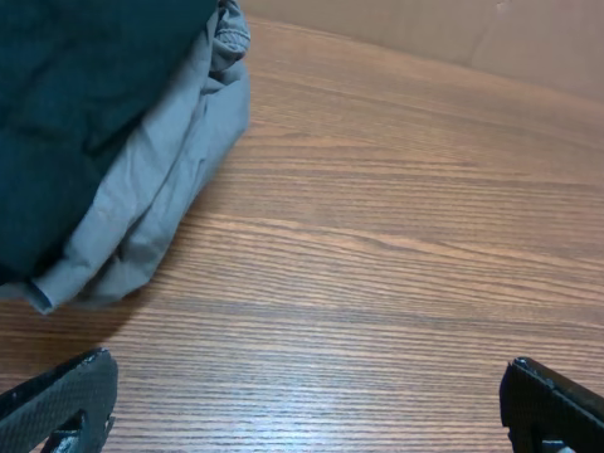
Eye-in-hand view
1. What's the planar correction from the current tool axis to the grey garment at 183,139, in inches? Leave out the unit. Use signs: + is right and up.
-2.5, 0.9
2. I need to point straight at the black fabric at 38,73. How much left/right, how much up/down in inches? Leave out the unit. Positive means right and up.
-3.8, 2.3
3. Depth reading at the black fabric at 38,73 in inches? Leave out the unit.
5.6
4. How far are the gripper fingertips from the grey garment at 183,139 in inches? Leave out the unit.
5.7
